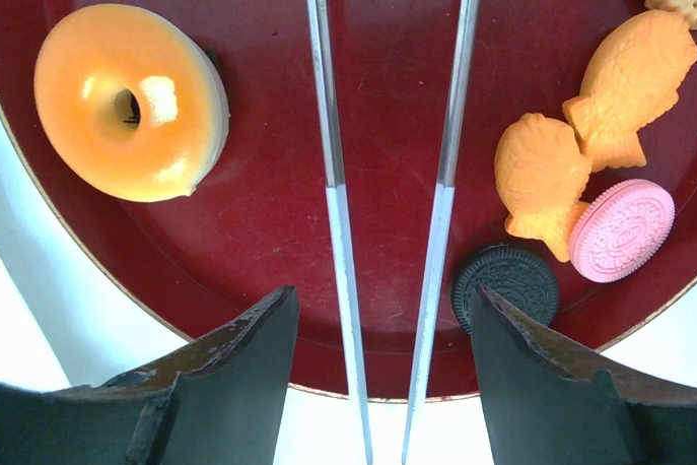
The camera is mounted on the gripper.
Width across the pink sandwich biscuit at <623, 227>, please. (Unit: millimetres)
approx. 44 millimetres
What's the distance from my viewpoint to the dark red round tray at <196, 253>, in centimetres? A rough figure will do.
approx. 20 centimetres
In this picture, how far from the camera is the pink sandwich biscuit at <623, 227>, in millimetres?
approx. 173 millimetres
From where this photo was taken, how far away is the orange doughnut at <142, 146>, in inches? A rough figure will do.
approx. 6 inches
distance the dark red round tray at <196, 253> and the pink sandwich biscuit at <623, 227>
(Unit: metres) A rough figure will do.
approx. 0.18 metres
